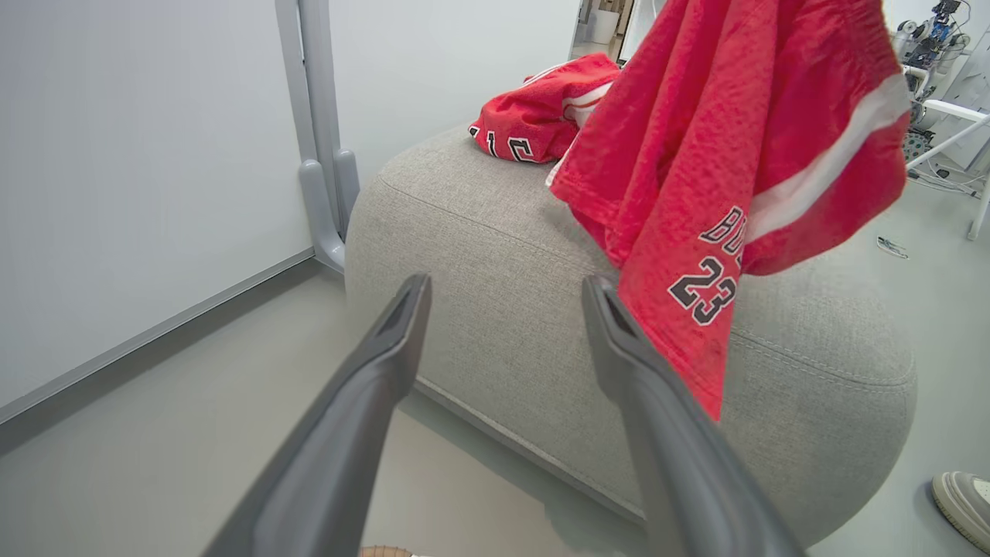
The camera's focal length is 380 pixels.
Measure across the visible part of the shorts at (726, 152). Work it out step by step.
Physical size ~ 16.9 cm
Edges: (623, 69), (840, 244)
Apparent size = sqrt((840 - 623)**2 + (244 - 69)**2) = 279 px
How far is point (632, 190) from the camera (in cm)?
24.7
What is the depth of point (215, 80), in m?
0.456
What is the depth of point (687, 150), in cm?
21.6
